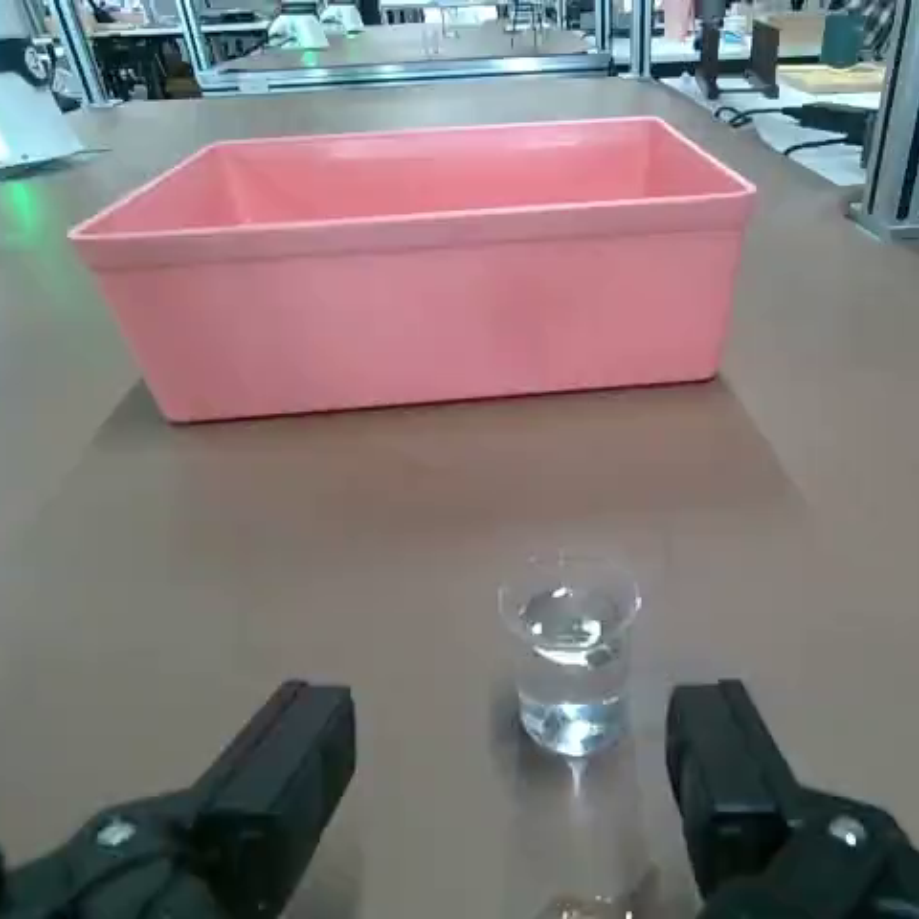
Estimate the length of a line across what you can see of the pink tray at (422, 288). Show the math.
Physical span ~ 30.1 cm
Edge pixels: (102, 290), (741, 238)
Apparent span = sqrt((741 - 102)**2 + (290 - 238)**2) = 641 px
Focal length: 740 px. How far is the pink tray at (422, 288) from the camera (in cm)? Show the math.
Distance from the camera = focal length * physical span / apparent span = 740 * 30.1 / 641 = 34.7 cm
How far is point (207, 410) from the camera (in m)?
0.38
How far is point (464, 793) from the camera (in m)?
0.21
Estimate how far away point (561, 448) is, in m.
0.36
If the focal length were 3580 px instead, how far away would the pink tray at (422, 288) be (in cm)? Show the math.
Distance from the camera = focal length * physical span / apparent span = 3580 * 30.1 / 641 = 168.1 cm
